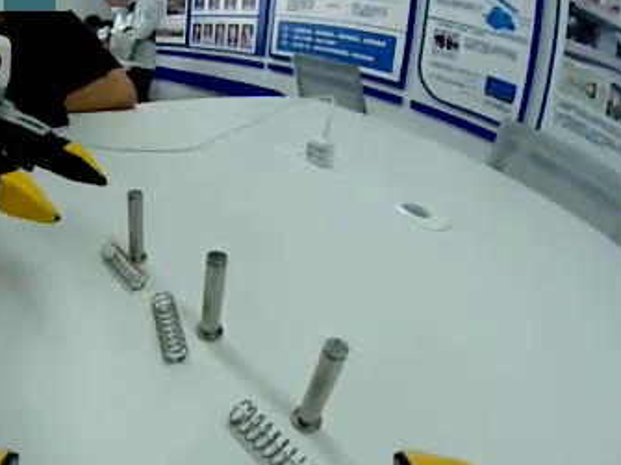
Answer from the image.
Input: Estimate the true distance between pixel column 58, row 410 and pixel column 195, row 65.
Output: About 386.8 cm
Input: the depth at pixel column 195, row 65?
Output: About 347.9 cm
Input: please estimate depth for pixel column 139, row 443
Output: About 15.3 cm
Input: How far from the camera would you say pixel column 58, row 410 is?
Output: About 15.2 cm
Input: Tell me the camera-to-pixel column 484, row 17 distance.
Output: About 173.7 cm
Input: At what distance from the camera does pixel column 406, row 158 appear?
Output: About 77.3 cm
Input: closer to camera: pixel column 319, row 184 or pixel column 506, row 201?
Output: Pixel column 319, row 184
